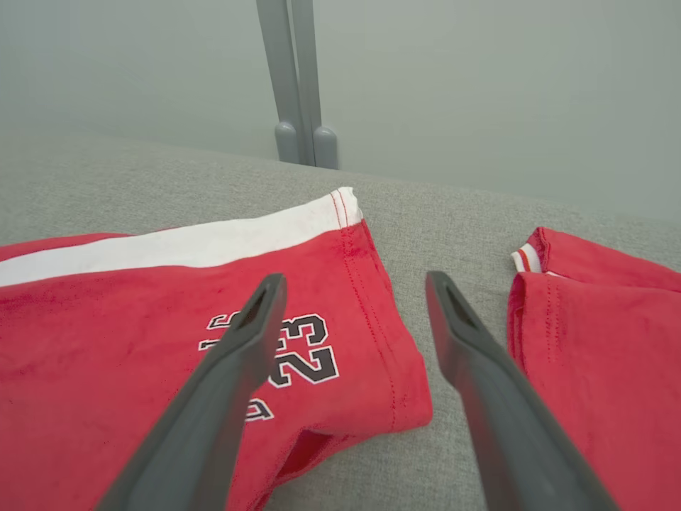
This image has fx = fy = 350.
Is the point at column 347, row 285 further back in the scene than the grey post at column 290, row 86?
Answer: no
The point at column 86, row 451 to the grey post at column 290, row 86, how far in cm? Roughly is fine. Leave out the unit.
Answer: 53
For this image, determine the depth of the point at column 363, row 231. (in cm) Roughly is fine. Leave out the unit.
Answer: 22
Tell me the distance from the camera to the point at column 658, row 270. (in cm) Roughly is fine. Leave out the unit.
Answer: 20
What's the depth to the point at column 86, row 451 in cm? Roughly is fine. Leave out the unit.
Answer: 13
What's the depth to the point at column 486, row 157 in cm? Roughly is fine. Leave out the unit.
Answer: 54
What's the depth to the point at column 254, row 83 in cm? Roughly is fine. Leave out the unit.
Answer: 55
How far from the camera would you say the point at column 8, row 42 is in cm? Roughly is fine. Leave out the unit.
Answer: 61
